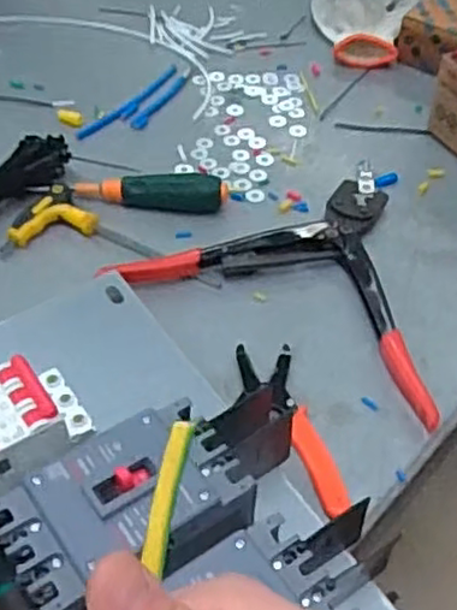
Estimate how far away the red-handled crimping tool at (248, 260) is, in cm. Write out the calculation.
Edges: (112, 266), (438, 426)
Physical size across the line of sight ≈ 29.9 cm
Size in pixels = sqrt((438 - 112)^2 + (426 - 266)^2) = 363 px
Focal length ≈ 790 px
Distance = focal length * physical size / size in pixels = 790 * 29.9 / 363 = 65.1 cm
